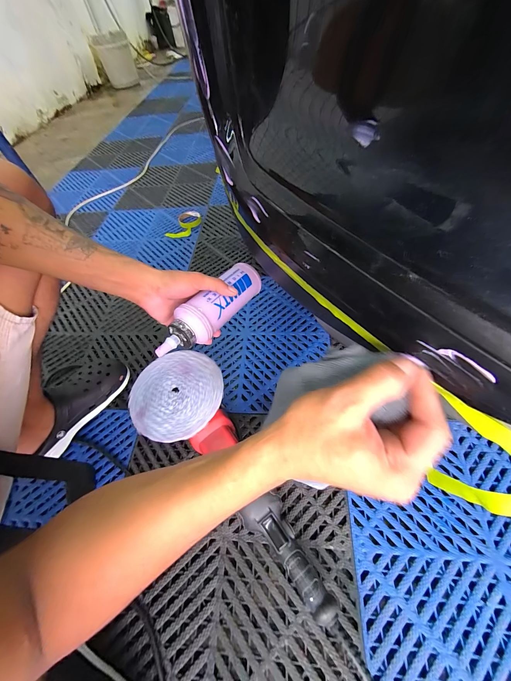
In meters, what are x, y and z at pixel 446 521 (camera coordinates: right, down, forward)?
(0.297, 0.281, 0.402)

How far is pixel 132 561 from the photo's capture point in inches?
7.39

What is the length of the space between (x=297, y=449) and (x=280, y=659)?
0.384 m

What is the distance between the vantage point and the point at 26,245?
0.289 m

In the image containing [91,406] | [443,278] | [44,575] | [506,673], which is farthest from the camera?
[91,406]

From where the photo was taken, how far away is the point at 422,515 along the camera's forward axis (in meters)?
0.409

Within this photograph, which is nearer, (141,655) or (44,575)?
(44,575)

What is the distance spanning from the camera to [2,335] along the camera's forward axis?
322mm

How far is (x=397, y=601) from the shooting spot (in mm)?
359

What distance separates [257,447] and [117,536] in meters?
0.117

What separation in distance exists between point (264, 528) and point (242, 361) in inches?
12.54

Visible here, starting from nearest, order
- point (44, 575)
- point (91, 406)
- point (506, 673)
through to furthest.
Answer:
point (44, 575) < point (506, 673) < point (91, 406)

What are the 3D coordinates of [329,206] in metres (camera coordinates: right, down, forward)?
(0.057, -0.103, 0.199)

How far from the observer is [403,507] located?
0.418 meters

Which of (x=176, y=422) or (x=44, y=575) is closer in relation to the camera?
(x=44, y=575)

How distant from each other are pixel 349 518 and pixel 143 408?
0.369 meters

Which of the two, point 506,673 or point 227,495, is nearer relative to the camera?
point 227,495

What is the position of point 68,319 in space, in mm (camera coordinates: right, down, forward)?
(-523, -59, 724)

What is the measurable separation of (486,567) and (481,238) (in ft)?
1.617

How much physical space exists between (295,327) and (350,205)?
1.495 ft

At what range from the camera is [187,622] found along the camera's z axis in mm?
363

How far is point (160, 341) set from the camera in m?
0.652

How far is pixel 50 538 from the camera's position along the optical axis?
0.679 feet
